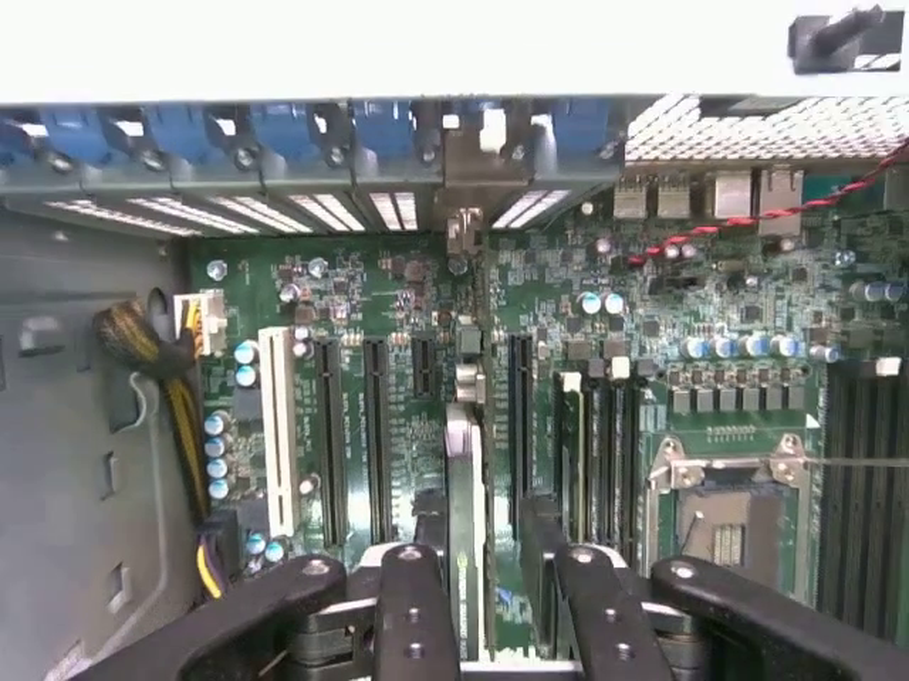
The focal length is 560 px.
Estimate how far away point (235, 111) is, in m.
0.116
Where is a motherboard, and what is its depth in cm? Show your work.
Location: (645, 393)
Opposite edges: (209, 454), (826, 404)
Apparent size = sqrt((826 - 209)^2 + (454 - 404)^2) = 619 px
Physical size: about 27.0 cm
Distance from the camera = focal length * physical size / apparent size = 560 * 27.0 / 619 = 24.4 cm
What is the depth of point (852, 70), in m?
0.088
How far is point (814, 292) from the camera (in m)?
0.244
